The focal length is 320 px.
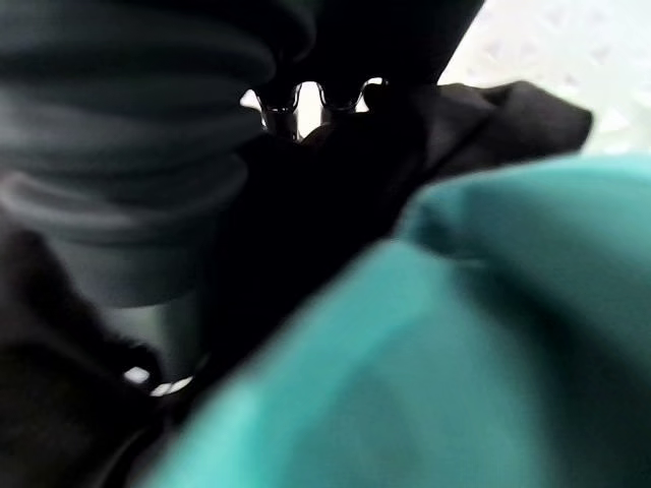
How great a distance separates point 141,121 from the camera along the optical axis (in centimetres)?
7.2

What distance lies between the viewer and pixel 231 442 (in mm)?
61

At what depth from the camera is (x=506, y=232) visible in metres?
0.040

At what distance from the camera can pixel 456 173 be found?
3.16 inches

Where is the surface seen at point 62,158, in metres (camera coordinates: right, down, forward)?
(-0.055, -0.022, 0.071)

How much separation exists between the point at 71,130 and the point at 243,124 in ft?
0.119

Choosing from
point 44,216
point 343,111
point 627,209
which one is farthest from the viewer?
point 343,111

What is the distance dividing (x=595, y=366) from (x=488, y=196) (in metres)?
0.022

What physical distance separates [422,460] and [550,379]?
0.060 feet

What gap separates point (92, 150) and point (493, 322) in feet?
0.275

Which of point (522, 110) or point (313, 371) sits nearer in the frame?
point (313, 371)

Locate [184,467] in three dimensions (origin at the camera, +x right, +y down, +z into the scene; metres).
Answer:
(-0.023, 0.038, 0.059)

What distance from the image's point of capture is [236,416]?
0.199 feet

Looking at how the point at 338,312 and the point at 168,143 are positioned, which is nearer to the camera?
the point at 338,312

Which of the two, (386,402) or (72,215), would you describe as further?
(72,215)

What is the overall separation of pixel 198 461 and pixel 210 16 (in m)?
0.074

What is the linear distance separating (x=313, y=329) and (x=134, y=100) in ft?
0.203

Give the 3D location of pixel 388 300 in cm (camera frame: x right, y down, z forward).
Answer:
(1.0, 0.5, 4.1)

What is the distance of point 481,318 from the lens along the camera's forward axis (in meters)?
0.038

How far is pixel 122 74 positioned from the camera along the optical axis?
64mm

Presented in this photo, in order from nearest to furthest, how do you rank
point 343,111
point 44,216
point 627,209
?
point 627,209 → point 44,216 → point 343,111

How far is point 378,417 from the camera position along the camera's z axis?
0.143ft

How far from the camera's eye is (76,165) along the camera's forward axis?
0.073 metres
